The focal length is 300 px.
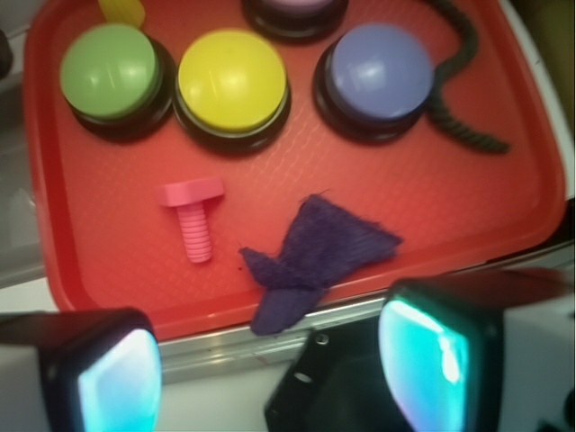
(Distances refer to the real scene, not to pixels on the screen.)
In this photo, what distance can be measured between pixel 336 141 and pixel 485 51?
0.162m

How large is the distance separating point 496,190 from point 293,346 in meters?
0.200

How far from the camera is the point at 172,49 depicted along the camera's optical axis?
0.237 metres

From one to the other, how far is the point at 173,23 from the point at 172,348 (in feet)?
0.844

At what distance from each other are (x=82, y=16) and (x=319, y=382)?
0.351m

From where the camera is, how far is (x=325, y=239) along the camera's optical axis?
20.2 centimetres

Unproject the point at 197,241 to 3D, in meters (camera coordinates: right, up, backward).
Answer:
(-0.053, -0.015, -0.208)

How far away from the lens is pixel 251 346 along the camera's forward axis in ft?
0.669

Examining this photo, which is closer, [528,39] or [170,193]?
[170,193]

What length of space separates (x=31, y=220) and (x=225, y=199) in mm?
165

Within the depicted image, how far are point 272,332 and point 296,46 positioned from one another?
220mm

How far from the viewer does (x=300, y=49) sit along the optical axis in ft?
0.772

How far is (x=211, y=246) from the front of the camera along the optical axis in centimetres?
21.6

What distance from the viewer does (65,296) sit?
7.94 inches

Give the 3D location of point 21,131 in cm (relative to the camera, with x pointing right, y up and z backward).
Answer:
(-21.7, 7.6, -23.6)

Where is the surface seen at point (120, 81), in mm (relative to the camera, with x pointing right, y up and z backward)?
(-107, 96, -199)

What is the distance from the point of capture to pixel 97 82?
0.199 meters

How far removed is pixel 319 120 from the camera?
0.753 ft

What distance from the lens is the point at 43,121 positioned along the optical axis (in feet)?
0.715
